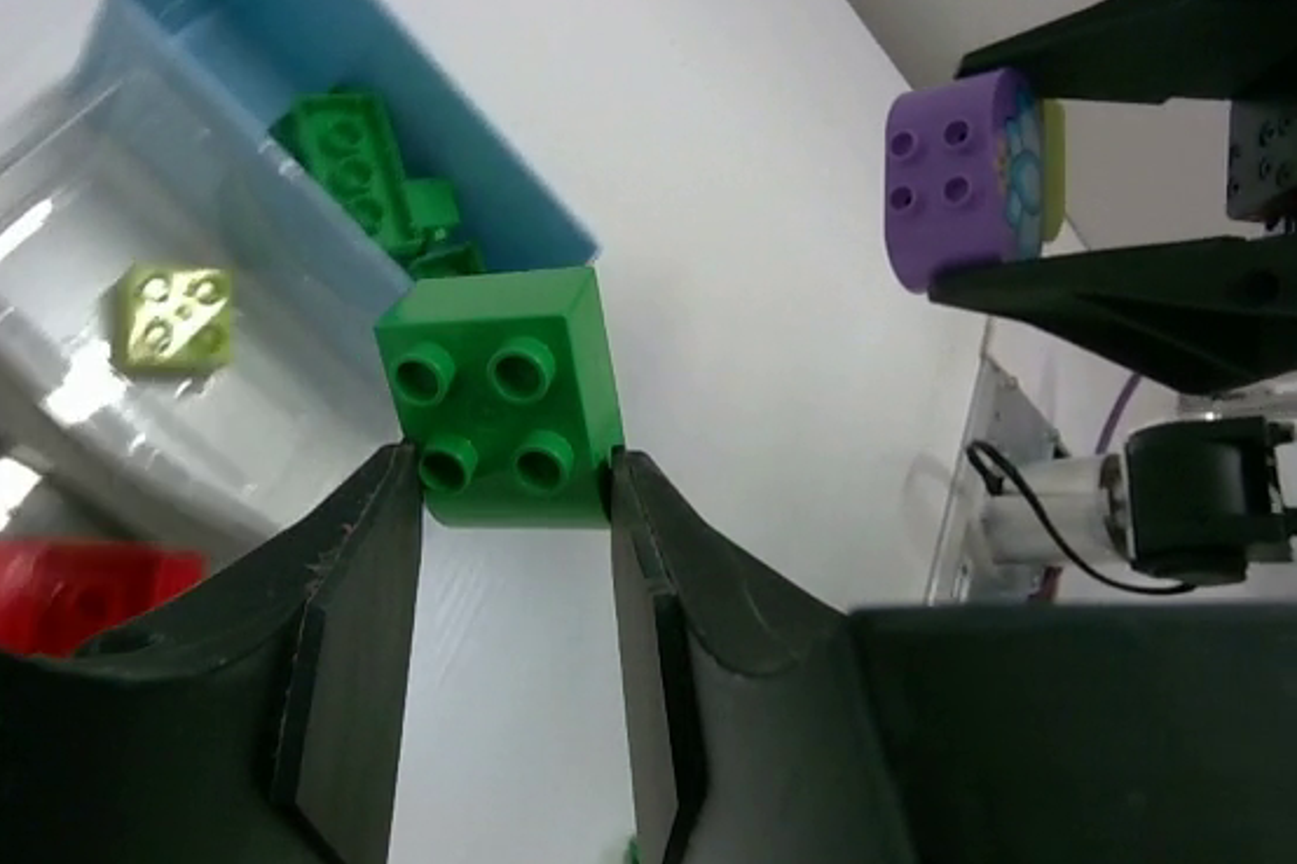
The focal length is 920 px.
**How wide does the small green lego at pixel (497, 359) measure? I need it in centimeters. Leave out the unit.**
3.6

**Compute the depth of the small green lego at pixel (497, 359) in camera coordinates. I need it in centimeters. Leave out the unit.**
13.3

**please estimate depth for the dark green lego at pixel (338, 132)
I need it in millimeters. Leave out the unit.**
332

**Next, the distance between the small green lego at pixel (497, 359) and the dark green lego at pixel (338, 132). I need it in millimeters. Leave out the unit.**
227

